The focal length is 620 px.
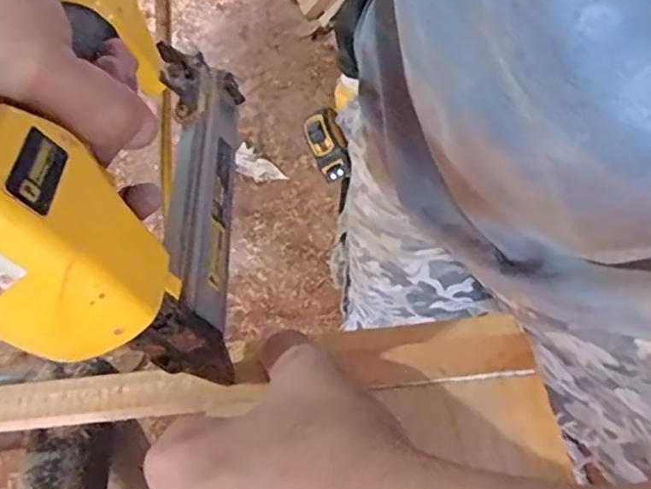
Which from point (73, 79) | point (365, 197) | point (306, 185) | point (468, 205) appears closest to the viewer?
point (73, 79)

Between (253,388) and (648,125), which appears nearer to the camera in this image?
(648,125)

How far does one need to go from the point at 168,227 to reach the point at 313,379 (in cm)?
11.1

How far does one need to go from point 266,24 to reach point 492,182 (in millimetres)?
1892

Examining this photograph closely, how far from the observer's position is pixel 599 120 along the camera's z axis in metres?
0.241

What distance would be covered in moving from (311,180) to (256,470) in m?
1.423

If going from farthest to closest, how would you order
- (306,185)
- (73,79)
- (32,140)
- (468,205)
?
1. (306,185)
2. (468,205)
3. (73,79)
4. (32,140)

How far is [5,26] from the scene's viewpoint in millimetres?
211

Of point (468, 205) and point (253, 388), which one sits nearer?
point (253, 388)

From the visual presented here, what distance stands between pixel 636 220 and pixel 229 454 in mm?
224

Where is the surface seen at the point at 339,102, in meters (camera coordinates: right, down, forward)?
(0.032, -0.344, 1.481)

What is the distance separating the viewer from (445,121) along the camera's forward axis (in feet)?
1.191

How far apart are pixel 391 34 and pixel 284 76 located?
4.900 ft

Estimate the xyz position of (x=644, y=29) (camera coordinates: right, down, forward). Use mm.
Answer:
(108, -73, 212)

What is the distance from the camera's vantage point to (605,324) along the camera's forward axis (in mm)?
434

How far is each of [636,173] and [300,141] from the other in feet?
4.924

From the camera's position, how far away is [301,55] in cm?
191.2

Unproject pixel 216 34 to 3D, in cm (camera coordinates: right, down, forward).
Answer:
(-37.4, -72.0, 208.0)

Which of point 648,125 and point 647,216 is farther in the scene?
point 647,216

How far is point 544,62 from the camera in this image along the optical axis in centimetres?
23.4

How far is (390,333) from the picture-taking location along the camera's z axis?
0.316 metres

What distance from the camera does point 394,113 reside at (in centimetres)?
44.8

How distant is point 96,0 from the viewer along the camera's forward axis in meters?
0.287
